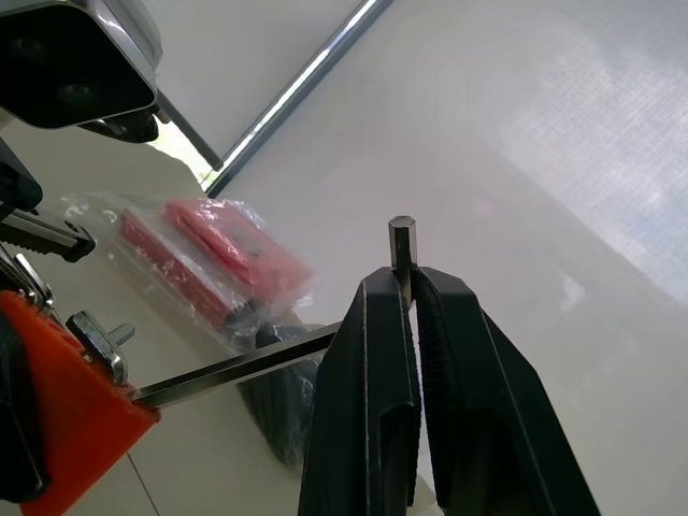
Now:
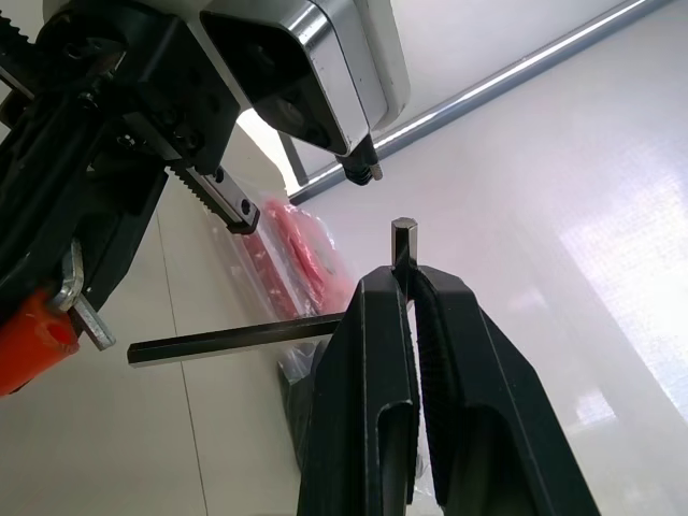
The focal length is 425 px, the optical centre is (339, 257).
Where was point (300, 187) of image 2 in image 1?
[216, 175]
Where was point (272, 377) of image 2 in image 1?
hidden
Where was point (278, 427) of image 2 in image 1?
[251, 425]
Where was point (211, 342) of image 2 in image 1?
on the gripper
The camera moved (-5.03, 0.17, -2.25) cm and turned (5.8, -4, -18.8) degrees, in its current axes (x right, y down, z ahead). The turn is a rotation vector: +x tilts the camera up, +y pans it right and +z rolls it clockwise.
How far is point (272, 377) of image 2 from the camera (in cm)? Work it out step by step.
Match in image 1: hidden, so can't triangulate
Estimated depth ~ 45.5 cm
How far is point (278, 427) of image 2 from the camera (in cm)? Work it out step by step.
Match in image 1: (251, 425)
Lens distortion: small
Without the rotation = (251, 425) rotated by (-5.8, 4, 18.8) degrees = (220, 439)
Disparity in x = 220 - 278 = -58 px
Pixels from centre = 220 - 339 = -119 px
Depth = (focal length * move right - pixels from centre * move ahead) / disparity = (425 * (-5.03) - (-119) * (-2.25)) / (-58) = (-2137.75 - 267.75) / (-58) = -2405.5 / (-58) = 41.5 cm
